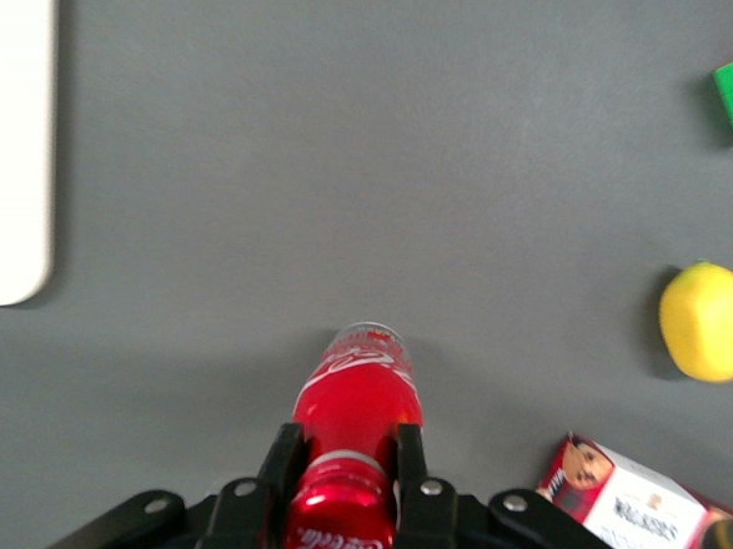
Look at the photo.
Prompt: Let me know the depth of the spot at (70, 151). Reply in plain English.
Response: Maybe 333 mm.

Prompt: Is it the spot at (401, 544) or the bottle that's farther from the camera? Reply in plain English. If something is missing from the image, reply "none".
Response: The bottle, it's more distant.

